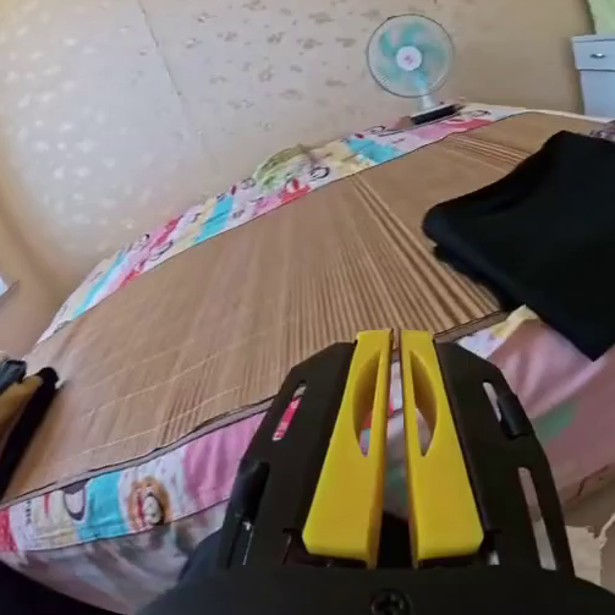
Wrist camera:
> Looking at this photo, what's the depth of point [218, 195]?
Options: 165 centimeters | 35 centimeters | 361 centimeters | 76 centimeters
165 centimeters
> quick check: point [162, 171] or point [369, 303] closer to cam?
Options: point [369, 303] | point [162, 171]
point [369, 303]
> camera distance: point [279, 206] less than point [333, 75]?
Options: No | Yes
Yes
> Distance of point [218, 195] relative to point [279, 206]?
Options: 156 centimeters | 81 centimeters
81 centimeters
> Which has the larger distance to the camera, point [171, 243] or point [516, 294]?
Options: point [171, 243] | point [516, 294]
point [171, 243]
> Any idea how far point [162, 171] is from point [516, 294]?
Options: 174 centimeters | 82 centimeters
174 centimeters
